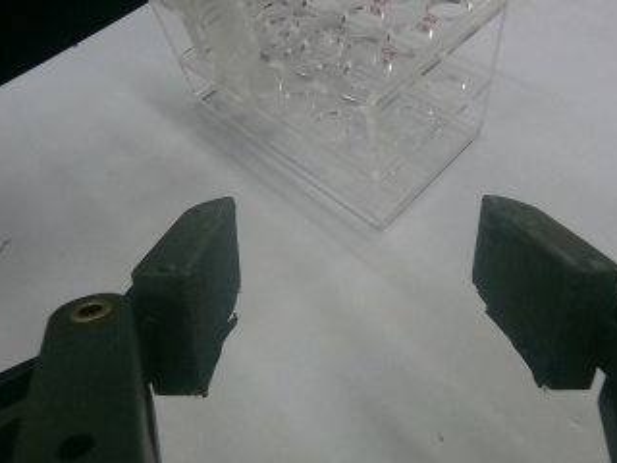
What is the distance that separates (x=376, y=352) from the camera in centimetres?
16.3

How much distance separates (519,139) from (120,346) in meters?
0.208

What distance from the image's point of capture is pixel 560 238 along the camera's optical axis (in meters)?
0.077

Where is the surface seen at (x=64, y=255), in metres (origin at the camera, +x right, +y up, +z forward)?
(-0.124, -0.012, 0.218)

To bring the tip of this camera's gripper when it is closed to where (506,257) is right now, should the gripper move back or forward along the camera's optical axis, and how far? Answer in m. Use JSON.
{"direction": "back", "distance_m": 0.026}

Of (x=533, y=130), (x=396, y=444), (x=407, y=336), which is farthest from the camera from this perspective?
(x=533, y=130)

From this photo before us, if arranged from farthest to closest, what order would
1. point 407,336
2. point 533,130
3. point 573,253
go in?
point 533,130 → point 407,336 → point 573,253

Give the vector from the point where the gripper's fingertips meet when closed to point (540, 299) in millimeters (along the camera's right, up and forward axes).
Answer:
(29, -6, -36)

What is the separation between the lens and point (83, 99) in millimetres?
292

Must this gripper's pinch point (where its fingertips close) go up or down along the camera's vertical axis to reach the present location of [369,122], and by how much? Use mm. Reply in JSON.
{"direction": "up", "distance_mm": 43}

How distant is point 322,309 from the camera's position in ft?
0.579

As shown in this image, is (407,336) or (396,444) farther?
(407,336)

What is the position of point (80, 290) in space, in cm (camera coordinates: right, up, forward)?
(-10.9, -2.8, 20.4)

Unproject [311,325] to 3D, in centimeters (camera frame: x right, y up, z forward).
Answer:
(0.1, -3.9, 17.4)

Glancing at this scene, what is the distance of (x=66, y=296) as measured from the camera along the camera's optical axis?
0.203 m

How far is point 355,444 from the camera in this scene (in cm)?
14.6

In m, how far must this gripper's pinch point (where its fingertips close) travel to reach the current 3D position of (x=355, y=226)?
0.086

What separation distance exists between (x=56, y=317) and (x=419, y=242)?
148mm

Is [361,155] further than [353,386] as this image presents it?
Yes

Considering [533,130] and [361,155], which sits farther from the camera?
[533,130]

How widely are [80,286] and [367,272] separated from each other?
137mm

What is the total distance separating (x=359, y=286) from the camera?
0.180m

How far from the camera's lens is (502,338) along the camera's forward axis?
15.7cm

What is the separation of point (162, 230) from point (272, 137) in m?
0.077

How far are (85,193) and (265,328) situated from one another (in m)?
0.139

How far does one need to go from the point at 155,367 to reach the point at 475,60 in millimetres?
247

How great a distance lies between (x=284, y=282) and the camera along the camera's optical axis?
18.7cm
